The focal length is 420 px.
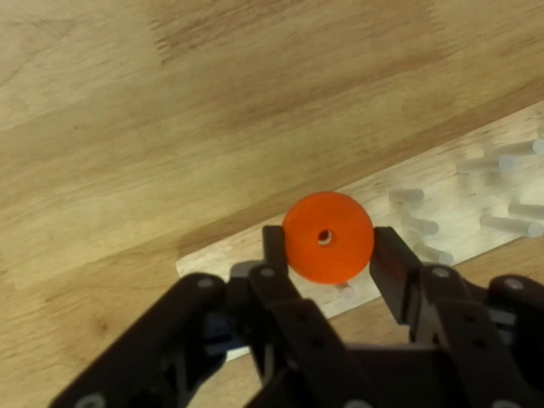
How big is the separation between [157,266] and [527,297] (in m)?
0.153

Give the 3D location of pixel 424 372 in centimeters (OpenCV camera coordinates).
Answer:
(3.2, 3.6, 9.0)

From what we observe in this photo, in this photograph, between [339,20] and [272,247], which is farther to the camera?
[339,20]

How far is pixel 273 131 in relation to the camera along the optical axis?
0.204 meters

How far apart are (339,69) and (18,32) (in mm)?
158

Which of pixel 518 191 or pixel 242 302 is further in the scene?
pixel 518 191

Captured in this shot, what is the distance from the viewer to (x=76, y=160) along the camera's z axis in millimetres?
201

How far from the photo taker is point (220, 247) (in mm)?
199

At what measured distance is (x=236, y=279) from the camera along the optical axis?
0.130 m

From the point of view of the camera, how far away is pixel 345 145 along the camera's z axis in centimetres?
20.6

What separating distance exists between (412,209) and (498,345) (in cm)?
12.1

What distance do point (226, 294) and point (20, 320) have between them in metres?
0.142

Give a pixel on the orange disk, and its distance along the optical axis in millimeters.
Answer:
[341,246], 157 millimeters

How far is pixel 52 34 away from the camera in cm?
19.9

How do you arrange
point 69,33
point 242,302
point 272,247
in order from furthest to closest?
point 69,33 → point 272,247 → point 242,302

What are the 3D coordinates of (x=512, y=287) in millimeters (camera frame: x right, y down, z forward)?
(67, 23, 119)

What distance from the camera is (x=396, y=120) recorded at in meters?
0.206

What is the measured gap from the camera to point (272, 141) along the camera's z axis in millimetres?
204
